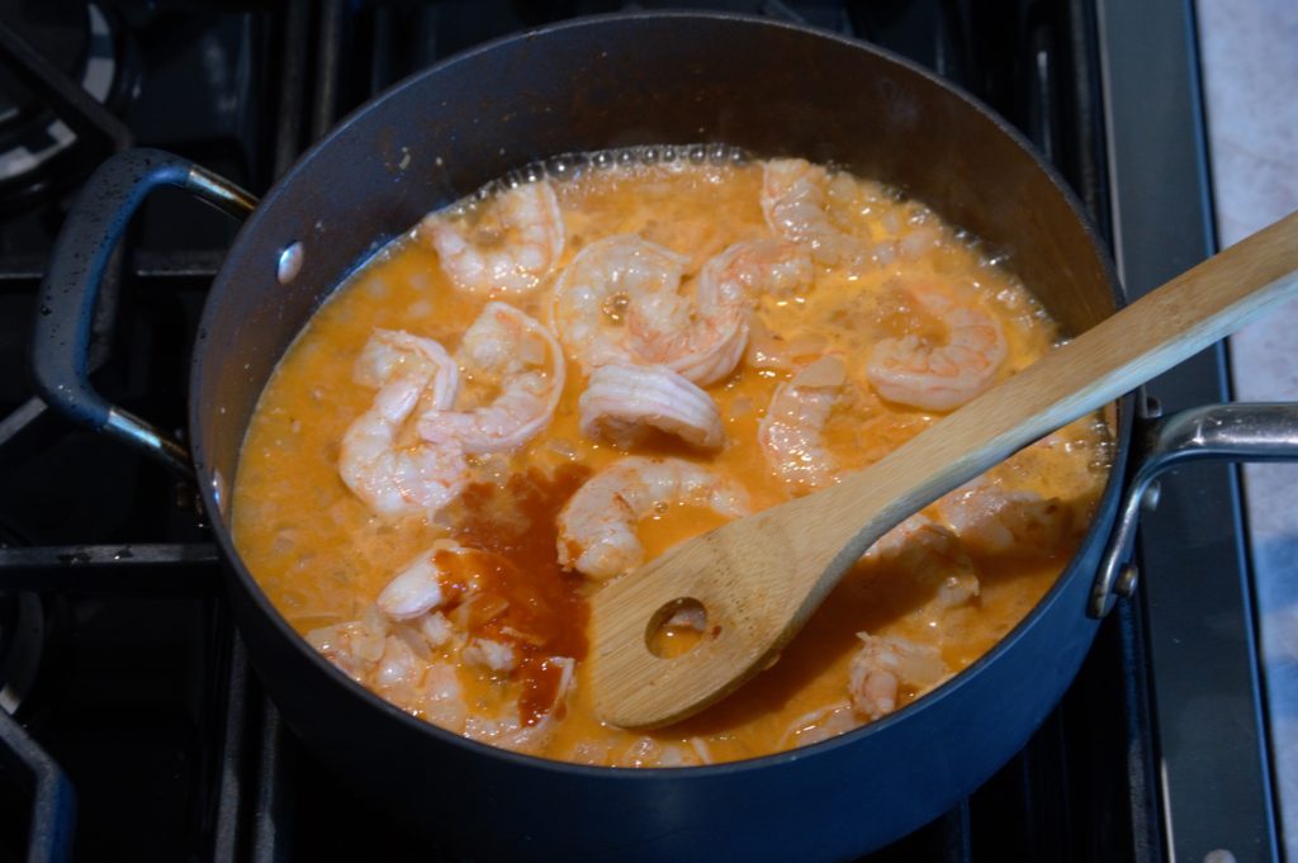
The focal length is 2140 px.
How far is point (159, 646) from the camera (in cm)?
68.9
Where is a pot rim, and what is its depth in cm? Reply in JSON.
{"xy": [707, 769], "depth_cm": 55.4}
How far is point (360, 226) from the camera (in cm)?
76.0
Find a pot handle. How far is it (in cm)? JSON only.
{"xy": [88, 279], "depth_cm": 62.1}
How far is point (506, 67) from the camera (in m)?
0.744
